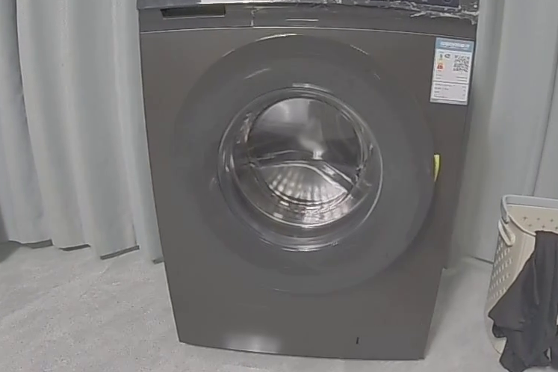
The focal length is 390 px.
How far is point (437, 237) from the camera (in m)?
0.74
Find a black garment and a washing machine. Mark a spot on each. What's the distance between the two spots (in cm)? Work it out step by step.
Black garment: at (523, 314), depth ≈ 77.7 cm
Washing machine: at (304, 84), depth ≈ 62.6 cm
Offset in the image plane ≈ 63.7 cm
Depth offset = 77.7 - 62.6 = 15.1 cm
Straight-line distance = sqrt(offset in the image plane^2 + depth offset^2) = sqrt(63.7^2 + 15.1^2) = 65.5 cm
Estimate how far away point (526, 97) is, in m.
1.08
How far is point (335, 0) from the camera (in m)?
0.58
